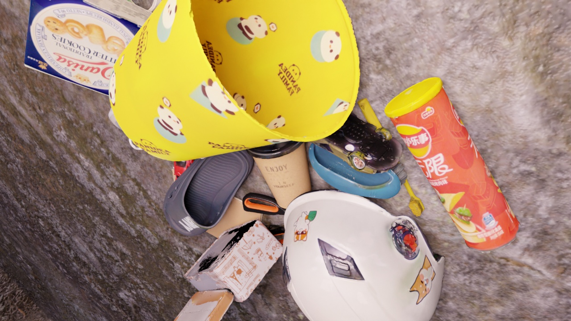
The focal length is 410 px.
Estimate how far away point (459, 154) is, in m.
0.461
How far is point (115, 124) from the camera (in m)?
0.660
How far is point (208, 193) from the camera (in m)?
0.701
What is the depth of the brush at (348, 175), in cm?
56.4
